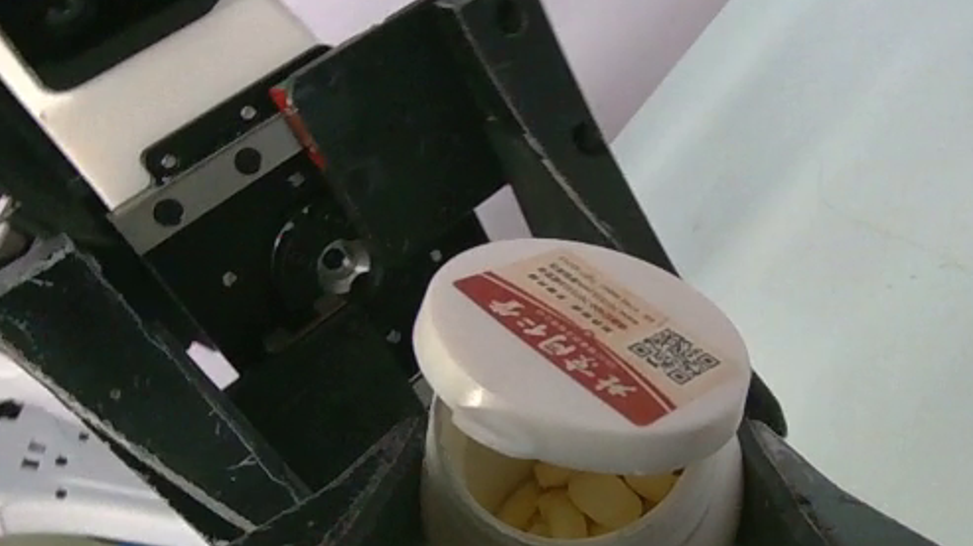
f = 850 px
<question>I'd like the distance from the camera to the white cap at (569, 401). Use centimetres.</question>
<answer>8.8cm</answer>
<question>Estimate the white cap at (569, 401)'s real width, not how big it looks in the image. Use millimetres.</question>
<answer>38mm</answer>
